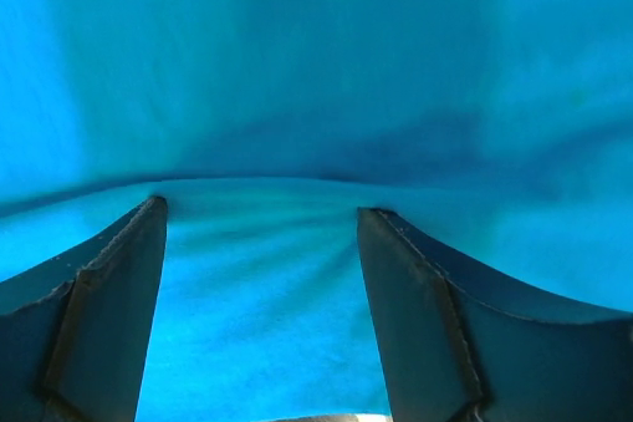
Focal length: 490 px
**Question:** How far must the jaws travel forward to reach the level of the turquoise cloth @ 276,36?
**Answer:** It's 28 mm.

